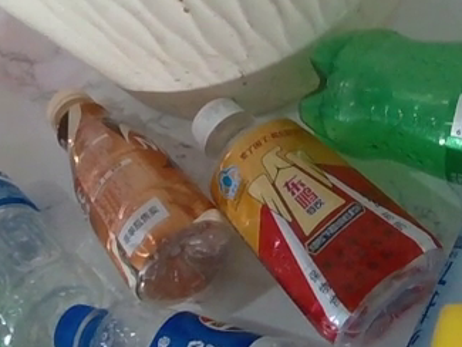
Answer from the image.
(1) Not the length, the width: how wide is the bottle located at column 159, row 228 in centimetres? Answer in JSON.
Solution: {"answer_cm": 5.2}
